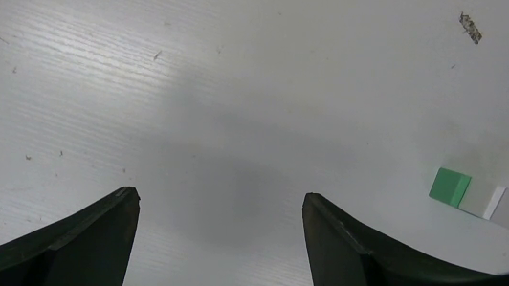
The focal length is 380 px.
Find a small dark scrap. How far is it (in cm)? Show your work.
Pixel: (468, 24)
Opposite edges: (461, 14), (479, 41)
Apparent size = sqrt((479 - 461)^2 + (41 - 14)^2) = 32 px
True size ≈ 3.0 cm
Depth = focal length * true size / apparent size = 380 * 3.0 / 32 = 35.6 cm
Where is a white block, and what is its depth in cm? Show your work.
Pixel: (483, 195)
Opposite edges: (474, 214), (489, 182)
Apparent size = sqrt((489 - 474)^2 + (214 - 182)^2) = 35 px
True size ≈ 2.9 cm
Depth = focal length * true size / apparent size = 380 * 2.9 / 35 = 31.5 cm
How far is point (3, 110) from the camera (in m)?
0.290
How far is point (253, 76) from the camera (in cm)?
31.3
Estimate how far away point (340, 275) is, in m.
0.097
